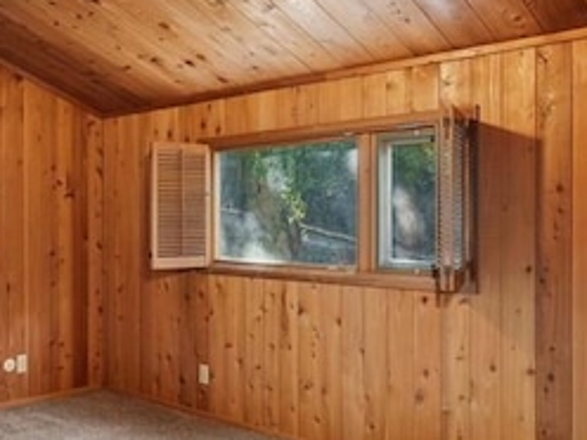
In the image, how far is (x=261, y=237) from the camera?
14.7 feet

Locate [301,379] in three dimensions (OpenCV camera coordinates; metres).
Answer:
(0.02, 0.92, 4.11)

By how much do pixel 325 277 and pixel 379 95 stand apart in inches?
40.2

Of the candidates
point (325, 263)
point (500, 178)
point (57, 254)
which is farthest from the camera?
point (57, 254)

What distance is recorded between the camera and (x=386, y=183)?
12.8ft

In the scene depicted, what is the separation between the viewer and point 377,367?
12.5 feet

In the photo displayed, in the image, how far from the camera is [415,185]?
3.83 meters

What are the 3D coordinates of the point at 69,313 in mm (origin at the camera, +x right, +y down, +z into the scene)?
(-1658, 693, 5005)

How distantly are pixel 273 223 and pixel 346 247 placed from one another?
553mm

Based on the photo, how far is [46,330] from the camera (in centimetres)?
483

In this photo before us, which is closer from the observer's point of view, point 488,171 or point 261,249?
point 488,171

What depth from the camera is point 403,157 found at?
12.7 ft

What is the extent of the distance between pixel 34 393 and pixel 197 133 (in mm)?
2162

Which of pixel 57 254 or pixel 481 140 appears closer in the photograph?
pixel 481 140

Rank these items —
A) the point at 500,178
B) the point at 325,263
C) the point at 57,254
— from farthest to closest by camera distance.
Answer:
1. the point at 57,254
2. the point at 325,263
3. the point at 500,178

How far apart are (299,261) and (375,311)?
2.03 feet

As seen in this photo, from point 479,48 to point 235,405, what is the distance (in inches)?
97.1

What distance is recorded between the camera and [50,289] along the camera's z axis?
4877 millimetres

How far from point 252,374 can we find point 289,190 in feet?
3.77

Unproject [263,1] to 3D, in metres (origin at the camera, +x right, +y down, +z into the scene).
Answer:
(-0.16, -1.03, 3.39)

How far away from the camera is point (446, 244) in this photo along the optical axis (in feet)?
11.0

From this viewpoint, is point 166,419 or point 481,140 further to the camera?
point 166,419

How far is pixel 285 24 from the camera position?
141 inches
